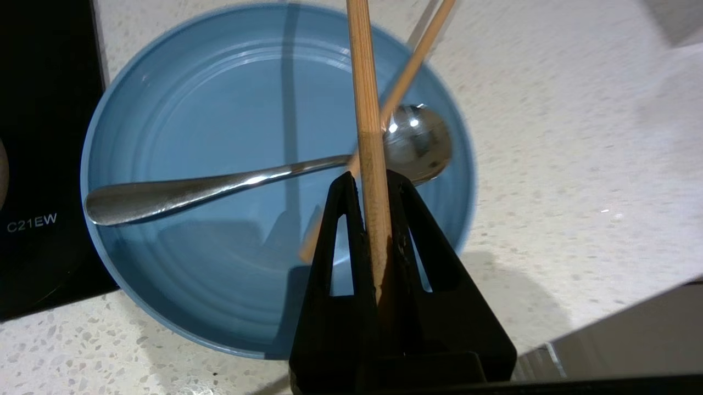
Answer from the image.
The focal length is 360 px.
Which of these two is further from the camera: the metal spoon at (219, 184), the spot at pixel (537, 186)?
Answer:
the spot at pixel (537, 186)
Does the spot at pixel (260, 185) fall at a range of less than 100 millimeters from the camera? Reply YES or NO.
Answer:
NO
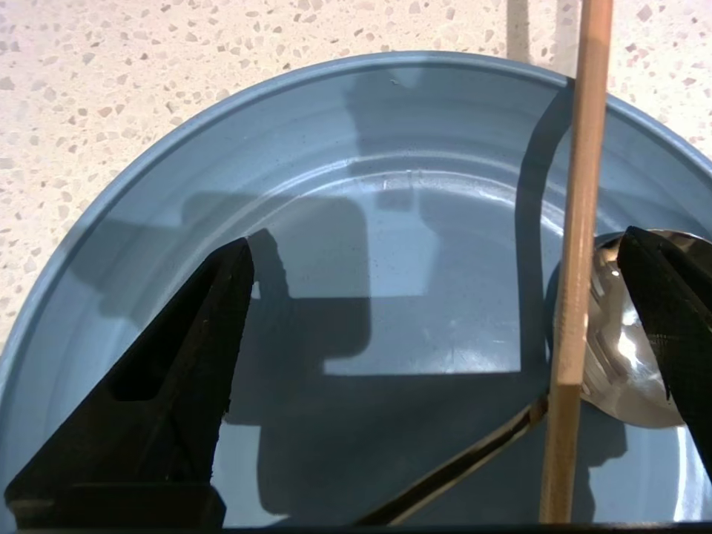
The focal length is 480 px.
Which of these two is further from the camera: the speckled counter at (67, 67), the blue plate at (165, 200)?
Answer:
the speckled counter
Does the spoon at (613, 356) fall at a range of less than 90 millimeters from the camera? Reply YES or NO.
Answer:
NO
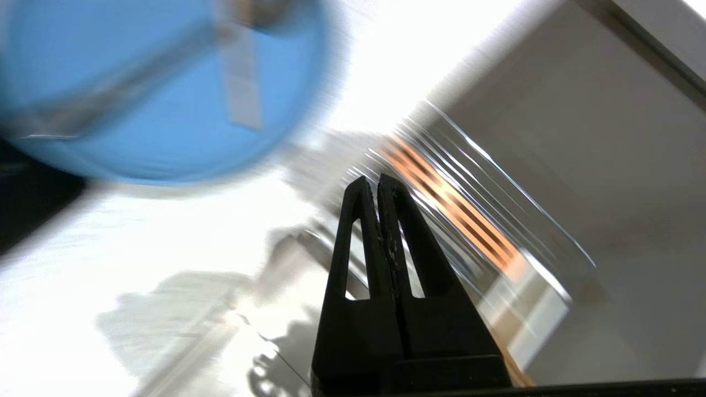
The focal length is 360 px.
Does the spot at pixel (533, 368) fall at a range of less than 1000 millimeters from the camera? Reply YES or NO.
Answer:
YES
